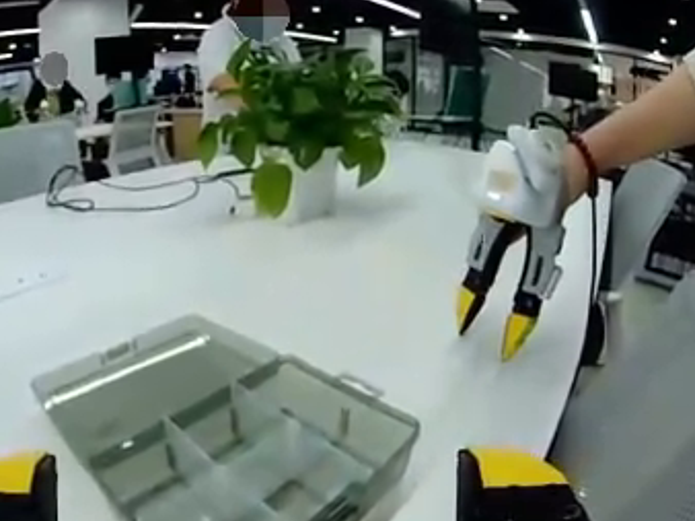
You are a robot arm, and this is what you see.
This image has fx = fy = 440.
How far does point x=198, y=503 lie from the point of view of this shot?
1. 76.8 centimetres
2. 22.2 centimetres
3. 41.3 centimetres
2.
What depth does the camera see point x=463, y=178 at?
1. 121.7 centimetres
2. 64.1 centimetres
1.
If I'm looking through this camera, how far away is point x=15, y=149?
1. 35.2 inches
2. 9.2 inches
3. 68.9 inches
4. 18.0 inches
1.
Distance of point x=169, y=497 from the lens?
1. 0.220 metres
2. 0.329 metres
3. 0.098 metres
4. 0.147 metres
1.
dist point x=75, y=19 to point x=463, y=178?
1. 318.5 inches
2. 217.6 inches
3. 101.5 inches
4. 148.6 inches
2.
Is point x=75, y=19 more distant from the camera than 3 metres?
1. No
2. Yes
2.
